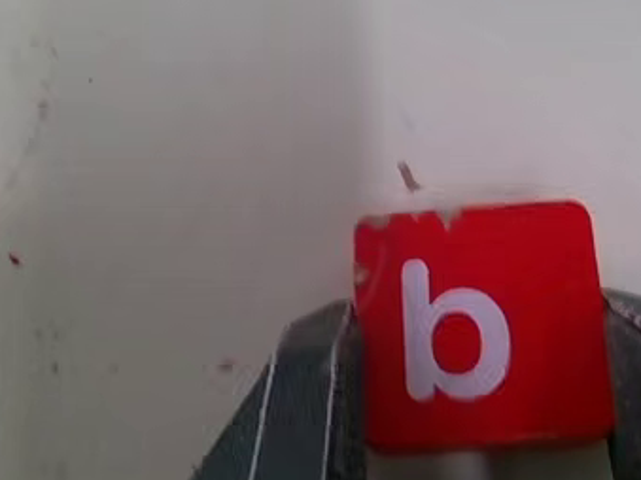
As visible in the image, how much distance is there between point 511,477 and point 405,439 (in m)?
0.02

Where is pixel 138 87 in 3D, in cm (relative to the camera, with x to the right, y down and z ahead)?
(-2.9, -2.4, 12.4)

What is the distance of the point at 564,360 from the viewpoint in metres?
0.09

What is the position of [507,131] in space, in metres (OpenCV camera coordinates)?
(0.029, -0.017, 0.115)

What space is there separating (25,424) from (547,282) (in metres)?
0.07

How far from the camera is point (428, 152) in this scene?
0.379ft

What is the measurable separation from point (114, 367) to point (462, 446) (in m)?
0.05

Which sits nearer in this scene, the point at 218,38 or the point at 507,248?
the point at 507,248

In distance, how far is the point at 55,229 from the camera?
0.382 feet

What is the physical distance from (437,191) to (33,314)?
62mm

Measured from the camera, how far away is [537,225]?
98 mm

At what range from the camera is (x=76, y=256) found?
11.5cm

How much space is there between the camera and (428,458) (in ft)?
0.33

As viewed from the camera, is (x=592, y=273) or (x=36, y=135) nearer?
(x=592, y=273)

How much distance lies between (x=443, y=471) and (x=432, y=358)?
0.02m

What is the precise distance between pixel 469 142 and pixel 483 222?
0.79 inches

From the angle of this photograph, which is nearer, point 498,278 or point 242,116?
point 498,278

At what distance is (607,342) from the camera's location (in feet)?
0.30

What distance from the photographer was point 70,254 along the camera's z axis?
0.377ft

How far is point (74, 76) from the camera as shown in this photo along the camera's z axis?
0.12 meters

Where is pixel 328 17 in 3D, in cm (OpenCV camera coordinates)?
(0.1, -3.6, 12.4)
